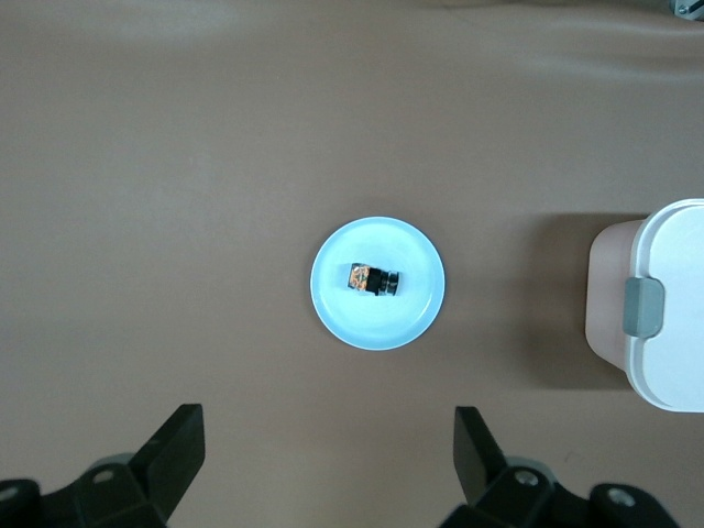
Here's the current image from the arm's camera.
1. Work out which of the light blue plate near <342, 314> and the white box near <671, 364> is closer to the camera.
Closer: the white box
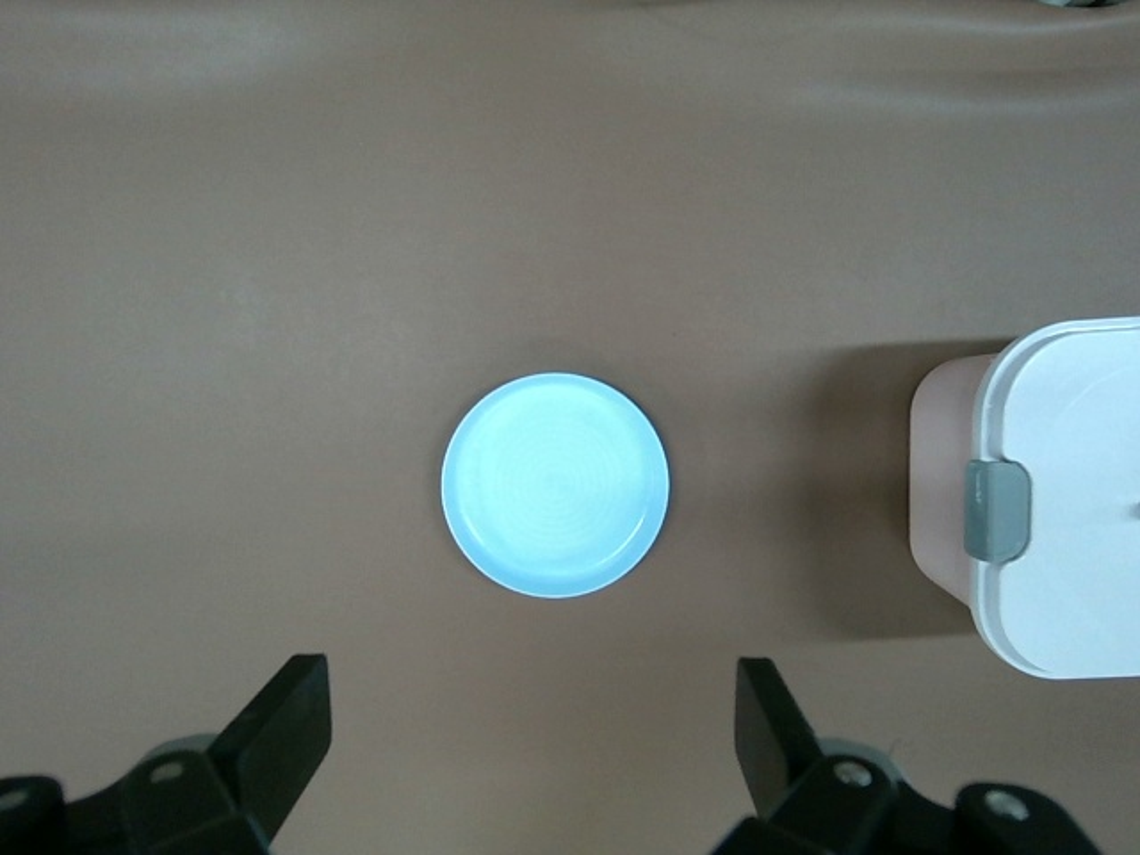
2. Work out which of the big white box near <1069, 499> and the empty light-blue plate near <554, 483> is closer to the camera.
Closer: the big white box
